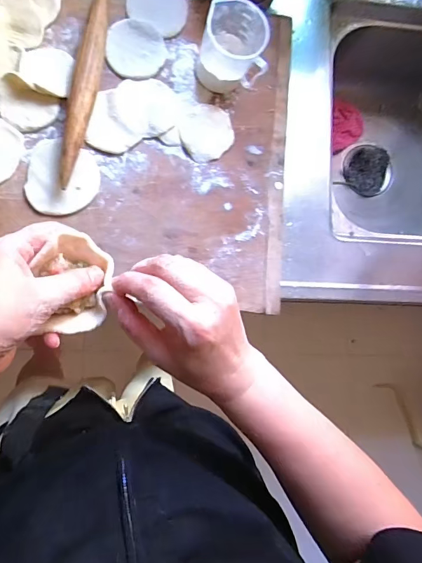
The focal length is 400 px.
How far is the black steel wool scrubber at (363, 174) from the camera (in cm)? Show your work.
Opposite edges: (366, 144), (366, 197)
Real span ≈ 11.1 cm
Span in the image = 197 - 144 = 53 px
Depth = focal length · real span / span in the image = 400 · 11.1 / 53 = 83.8 cm
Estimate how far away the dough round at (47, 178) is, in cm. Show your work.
Opposite edges: (58, 138), (58, 216)
Real span ≈ 10.1 cm
Span in the image = 216 - 138 = 78 px
Depth = focal length · real span / span in the image = 400 · 10.1 / 78 = 51.8 cm
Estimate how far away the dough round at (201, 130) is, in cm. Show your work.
Opposite edges: (205, 104), (205, 162)
Real span ≈ 8.0 cm
Span in the image = 162 - 104 = 58 px
Depth = focal length · real span / span in the image = 400 · 8.0 / 58 = 55.2 cm
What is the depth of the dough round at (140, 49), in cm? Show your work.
Opposite edges: (105, 52), (168, 52)
Real span ≈ 8.5 cm
Span in the image = 168 - 105 = 63 px
Depth = focal length · real span / span in the image = 400 · 8.5 / 63 = 54.0 cm
